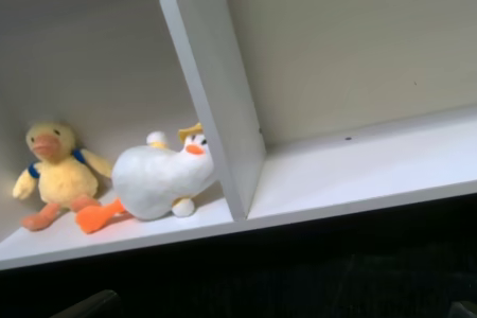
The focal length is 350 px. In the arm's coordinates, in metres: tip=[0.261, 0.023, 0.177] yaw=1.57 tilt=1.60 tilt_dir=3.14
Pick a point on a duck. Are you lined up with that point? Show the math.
Duck: at (60, 174)
Spot straight below the gripper: below the picture
Gap right in the picture ≈ -0.298 m
Gap up in the picture ≈ 0.304 m
Picture right, in the arm's axes = (cos(yaw), sin(yaw)) = (cos(1.57), sin(1.57)) = (0.001, 1.000)
Picture up, in the arm's axes = (-sin(yaw), cos(yaw)) = (-1.000, 0.001)
Move = gap right * picture right + gap up * picture up = -0.298 * (0.001, 1.000) + 0.304 * (-1.000, 0.001) = (-0.304, -0.298) m
Target = tip + move = (0.261, 0.023) + (-0.304, -0.298) = (-0.043, -0.275) m
Distance to move = sqrt((-0.304)^2 + (-0.298)^2) = 0.426 m
Lined up (within 0.02 m)? 0.426 >= 0.02, so no
